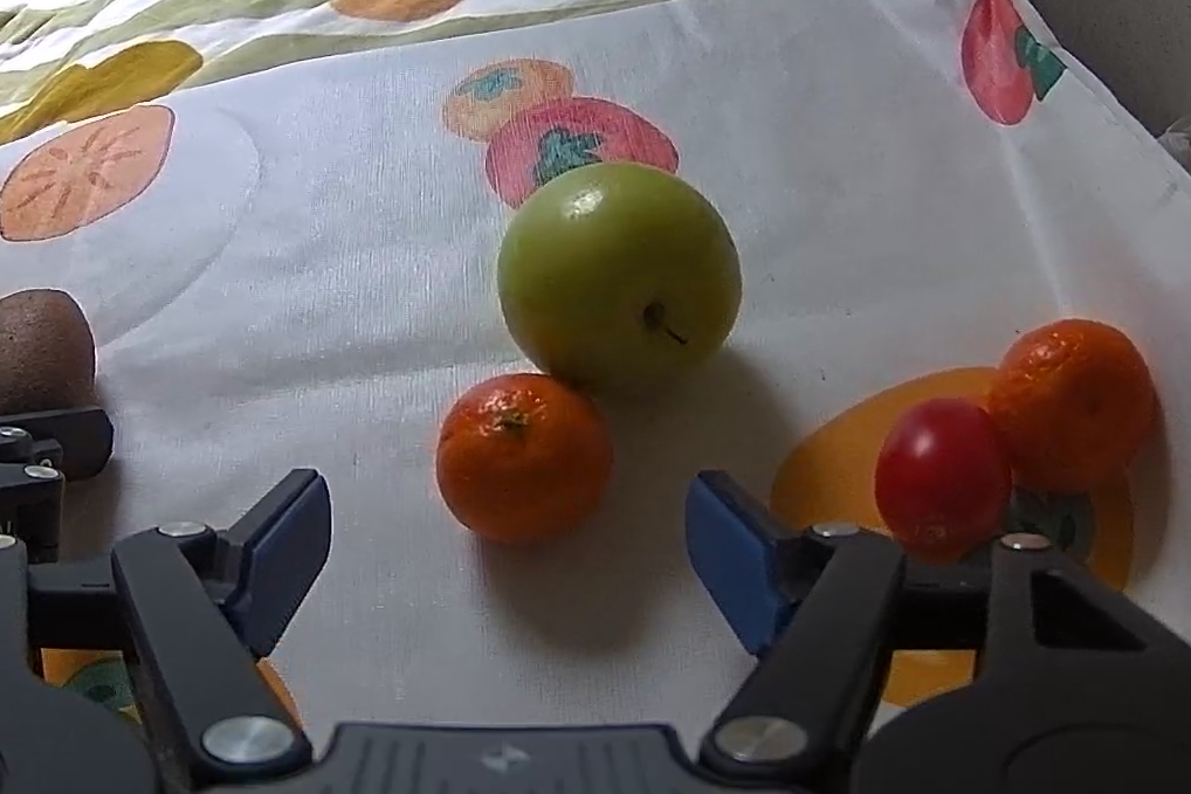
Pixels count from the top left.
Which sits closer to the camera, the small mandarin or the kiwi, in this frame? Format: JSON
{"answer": "small mandarin"}
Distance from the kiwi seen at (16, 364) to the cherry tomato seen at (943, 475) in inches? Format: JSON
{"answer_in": 9}
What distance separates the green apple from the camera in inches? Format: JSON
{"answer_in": 7}
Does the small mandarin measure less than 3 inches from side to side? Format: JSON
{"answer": true}
